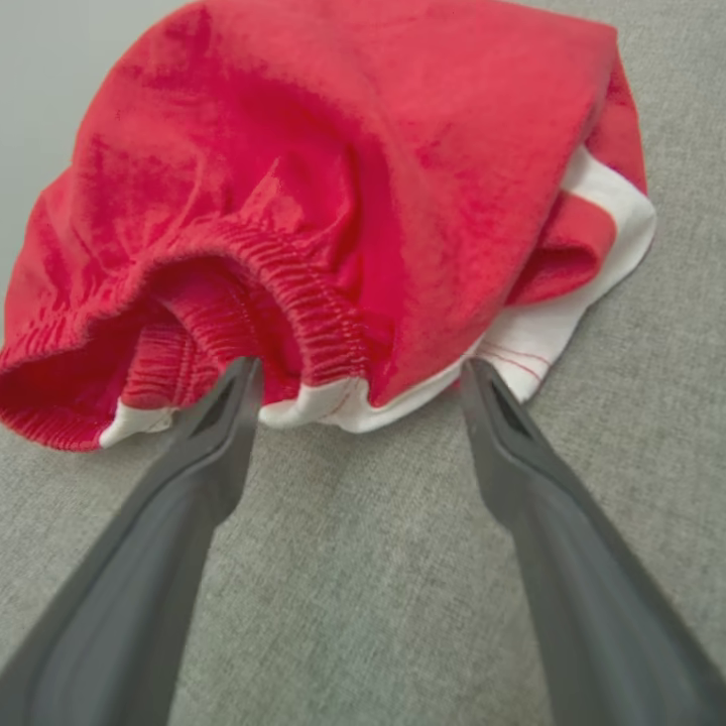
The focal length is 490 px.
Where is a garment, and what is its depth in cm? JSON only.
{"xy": [344, 205], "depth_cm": 12.0}
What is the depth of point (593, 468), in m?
0.12
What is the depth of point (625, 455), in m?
0.12
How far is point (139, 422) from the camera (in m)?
0.14
